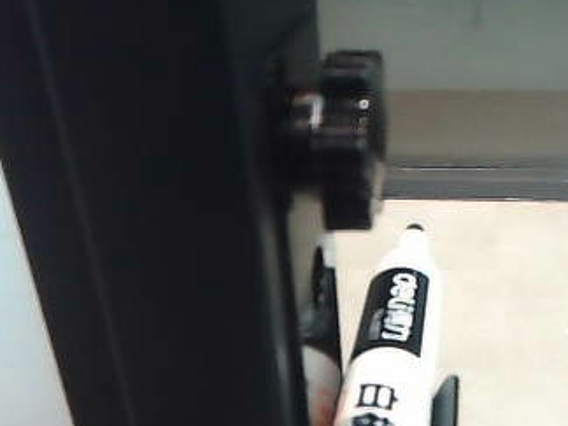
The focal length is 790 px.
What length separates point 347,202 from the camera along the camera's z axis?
0.094 meters

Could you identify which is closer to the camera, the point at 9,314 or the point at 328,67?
the point at 328,67

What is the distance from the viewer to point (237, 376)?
97mm

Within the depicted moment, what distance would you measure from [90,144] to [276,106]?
19 mm

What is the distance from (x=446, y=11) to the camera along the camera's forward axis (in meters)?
1.668

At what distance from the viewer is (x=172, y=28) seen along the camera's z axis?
0.076 metres

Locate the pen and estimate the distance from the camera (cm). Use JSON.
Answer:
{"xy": [391, 326], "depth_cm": 13.5}

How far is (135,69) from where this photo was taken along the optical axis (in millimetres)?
79

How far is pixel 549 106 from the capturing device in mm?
1726

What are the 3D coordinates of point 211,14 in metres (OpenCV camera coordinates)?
(-0.007, -0.018, 0.075)

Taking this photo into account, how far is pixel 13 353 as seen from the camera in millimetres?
123

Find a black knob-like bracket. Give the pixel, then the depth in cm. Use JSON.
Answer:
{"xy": [330, 127], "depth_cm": 9.0}

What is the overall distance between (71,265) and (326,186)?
31 millimetres

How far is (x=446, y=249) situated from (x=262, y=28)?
166.5cm

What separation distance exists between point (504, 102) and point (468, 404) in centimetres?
74.8

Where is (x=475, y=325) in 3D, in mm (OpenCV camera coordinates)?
(358, 212, 1471)

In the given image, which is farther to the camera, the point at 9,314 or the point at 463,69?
the point at 463,69

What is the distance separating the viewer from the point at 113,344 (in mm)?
99

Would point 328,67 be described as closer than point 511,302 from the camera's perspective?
Yes
